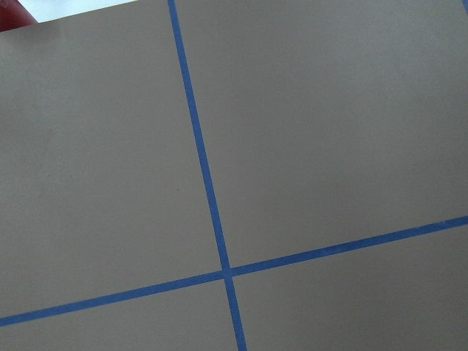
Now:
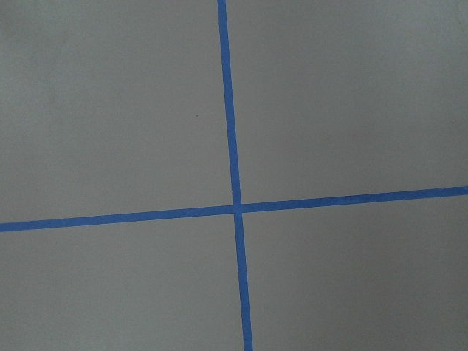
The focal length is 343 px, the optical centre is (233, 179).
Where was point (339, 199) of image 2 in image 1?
[322, 251]
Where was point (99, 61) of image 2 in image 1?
[83, 152]
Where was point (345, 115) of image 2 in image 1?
[314, 171]
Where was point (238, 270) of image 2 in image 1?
[235, 336]
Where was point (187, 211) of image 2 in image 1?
[178, 283]
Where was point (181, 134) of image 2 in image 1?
[165, 208]
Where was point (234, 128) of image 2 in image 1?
[214, 197]
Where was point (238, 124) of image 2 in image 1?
[217, 192]
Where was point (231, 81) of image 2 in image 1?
[206, 154]
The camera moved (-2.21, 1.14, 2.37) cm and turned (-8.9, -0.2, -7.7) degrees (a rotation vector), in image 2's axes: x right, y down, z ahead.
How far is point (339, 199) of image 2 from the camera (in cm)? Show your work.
Same point in image 1: (322, 251)
Lens distortion: small
With the camera's turn undone = (322, 251) rotated by (8.9, 0.2, 7.7) degrees = (315, 208)
Shift in x = 315 - 339 = -24 px
Pixels from centre = 315 - 233 = 82 px
Depth = (focal length * move right - pixels from centre * move ahead) / shift = (343 * (-2.21) - 82 * 2.37) / (-24) = (-758.03 - 194.34) / (-24) = -952.37 / (-24) = 39.7 cm
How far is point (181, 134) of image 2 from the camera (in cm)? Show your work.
Same point in image 1: (165, 208)
Lens distortion: small
With the camera's turn undone = (165, 208) rotated by (8.9, 0.2, 7.7) degrees = (166, 145)
Shift in x = 166 - 181 = -15 px
Pixels from centre = 166 - 233 = -67 px
Depth = (focal length * move right - pixels from centre * move ahead) / shift = (343 * (-2.21) - (-67) * 2.37) / (-15) = (-758.03 - (-158.79)) / (-15) = -599.24 / (-15) = 39.9 cm
